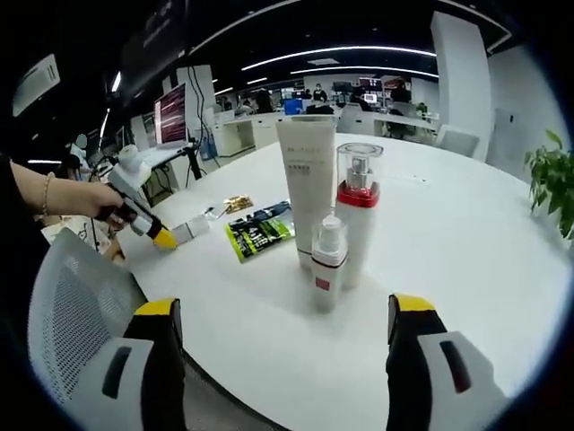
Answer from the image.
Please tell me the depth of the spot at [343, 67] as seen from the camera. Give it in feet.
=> 13.2ft
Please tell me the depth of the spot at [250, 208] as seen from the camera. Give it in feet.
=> 1.4ft
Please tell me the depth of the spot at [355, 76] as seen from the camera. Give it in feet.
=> 13.3ft
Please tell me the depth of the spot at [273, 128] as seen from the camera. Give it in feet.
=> 8.8ft
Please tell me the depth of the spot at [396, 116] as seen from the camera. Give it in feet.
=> 7.5ft
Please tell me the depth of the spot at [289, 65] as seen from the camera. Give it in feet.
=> 14.2ft
